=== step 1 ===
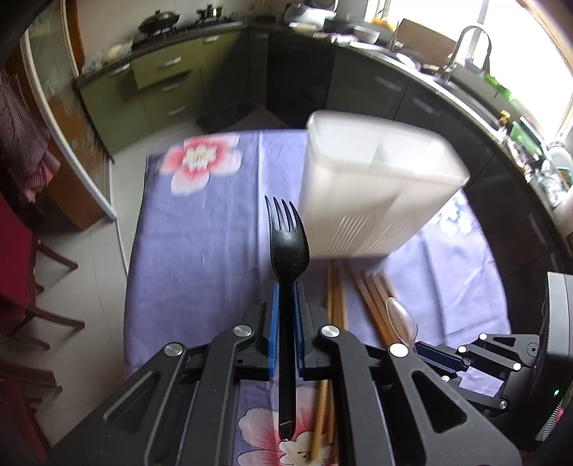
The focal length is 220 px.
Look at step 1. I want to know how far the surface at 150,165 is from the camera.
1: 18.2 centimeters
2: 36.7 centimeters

2

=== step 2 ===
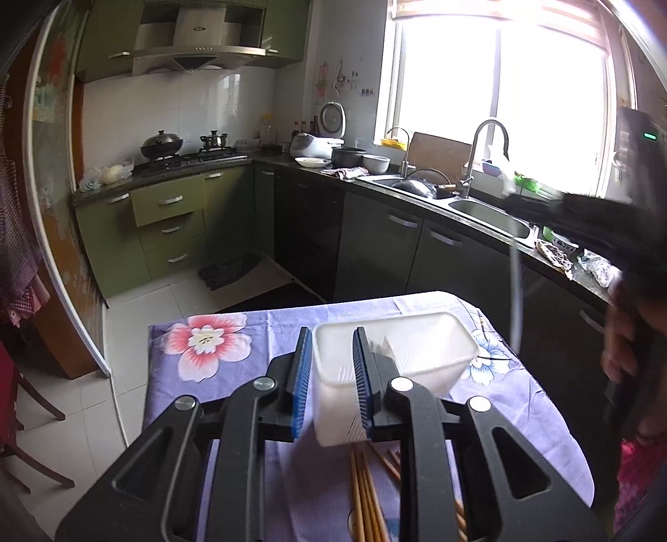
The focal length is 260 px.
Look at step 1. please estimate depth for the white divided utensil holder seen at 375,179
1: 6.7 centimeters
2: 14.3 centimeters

2

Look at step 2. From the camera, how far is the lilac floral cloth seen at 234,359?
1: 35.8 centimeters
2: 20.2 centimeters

1

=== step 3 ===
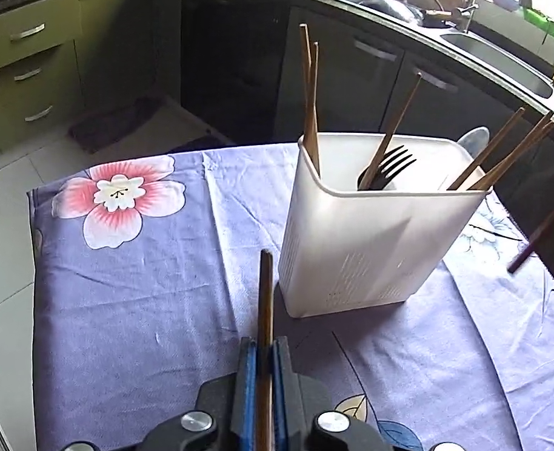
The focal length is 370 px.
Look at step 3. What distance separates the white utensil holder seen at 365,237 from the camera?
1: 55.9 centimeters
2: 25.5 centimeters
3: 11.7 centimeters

2

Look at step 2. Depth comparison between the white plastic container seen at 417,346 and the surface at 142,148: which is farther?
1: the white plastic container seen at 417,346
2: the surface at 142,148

2

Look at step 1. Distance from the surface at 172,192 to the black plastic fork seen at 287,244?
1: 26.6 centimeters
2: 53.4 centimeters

1

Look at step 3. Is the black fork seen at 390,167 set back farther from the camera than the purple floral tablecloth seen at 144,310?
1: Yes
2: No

2

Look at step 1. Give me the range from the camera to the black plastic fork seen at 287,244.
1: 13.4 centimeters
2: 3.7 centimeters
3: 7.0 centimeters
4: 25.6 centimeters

1

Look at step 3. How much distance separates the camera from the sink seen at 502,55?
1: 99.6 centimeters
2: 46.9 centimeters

1

